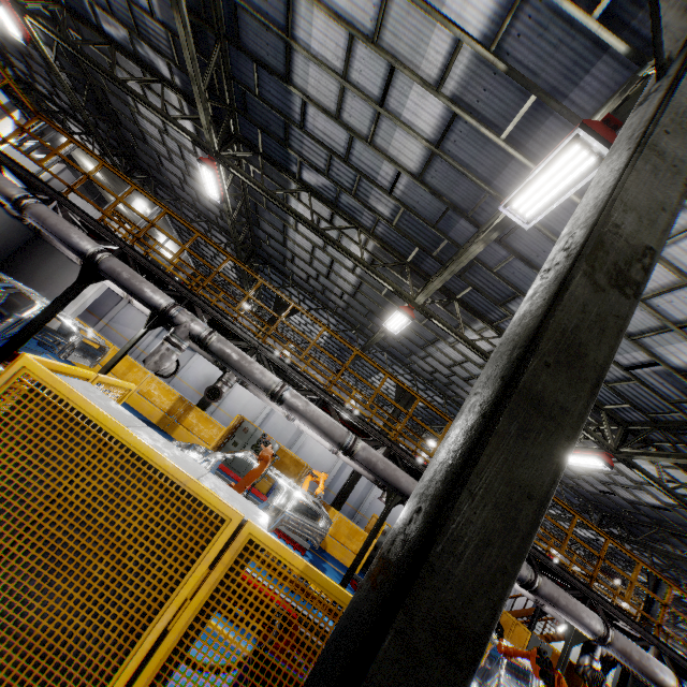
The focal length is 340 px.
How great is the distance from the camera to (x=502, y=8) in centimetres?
481

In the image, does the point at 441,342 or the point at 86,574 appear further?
the point at 441,342

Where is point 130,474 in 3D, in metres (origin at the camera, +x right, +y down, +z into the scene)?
(-1.51, 0.93, 2.44)

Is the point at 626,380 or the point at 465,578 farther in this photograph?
the point at 626,380

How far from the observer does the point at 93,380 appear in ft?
11.3

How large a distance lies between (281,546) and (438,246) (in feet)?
28.4

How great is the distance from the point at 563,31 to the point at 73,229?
9.61 metres

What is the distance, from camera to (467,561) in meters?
1.46

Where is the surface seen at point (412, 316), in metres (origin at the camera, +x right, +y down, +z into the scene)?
(2.12, -0.84, 10.50)

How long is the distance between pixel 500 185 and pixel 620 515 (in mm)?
18815

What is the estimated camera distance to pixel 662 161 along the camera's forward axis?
7.39 feet

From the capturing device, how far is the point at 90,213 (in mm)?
14016

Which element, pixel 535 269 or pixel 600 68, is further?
pixel 535 269

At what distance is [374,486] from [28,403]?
3128 centimetres

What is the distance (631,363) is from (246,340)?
31.6 ft

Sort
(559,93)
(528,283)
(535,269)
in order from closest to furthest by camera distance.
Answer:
(559,93) < (535,269) < (528,283)

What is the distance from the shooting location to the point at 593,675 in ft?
37.9

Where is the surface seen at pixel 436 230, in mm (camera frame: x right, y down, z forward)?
(2405, -2934, 8898)

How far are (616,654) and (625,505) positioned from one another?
10.8 m

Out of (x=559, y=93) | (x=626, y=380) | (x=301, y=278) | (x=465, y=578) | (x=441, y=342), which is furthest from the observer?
(x=301, y=278)

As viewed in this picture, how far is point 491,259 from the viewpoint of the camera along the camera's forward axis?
28.5ft

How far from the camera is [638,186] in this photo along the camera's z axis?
2160mm

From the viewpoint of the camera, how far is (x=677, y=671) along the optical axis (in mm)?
10211
